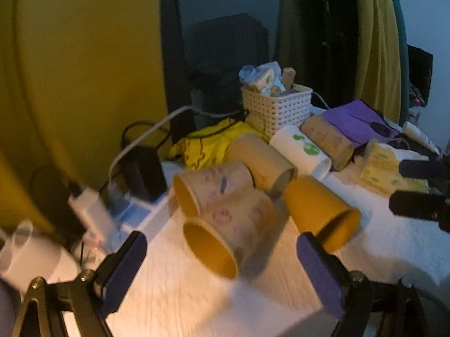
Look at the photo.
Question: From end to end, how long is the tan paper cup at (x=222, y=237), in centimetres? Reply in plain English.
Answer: The span of the tan paper cup at (x=222, y=237) along its longest direction is 9.6 cm.

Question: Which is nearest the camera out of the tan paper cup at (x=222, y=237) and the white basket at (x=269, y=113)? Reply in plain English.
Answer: In the depth comparison of the tan paper cup at (x=222, y=237) and the white basket at (x=269, y=113), the closer one is the tan paper cup.

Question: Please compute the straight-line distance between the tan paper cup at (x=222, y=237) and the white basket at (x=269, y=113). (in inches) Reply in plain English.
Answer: The estimated distance from the white basket at (x=269, y=113) to the tan paper cup at (x=222, y=237) is 8.6 in.

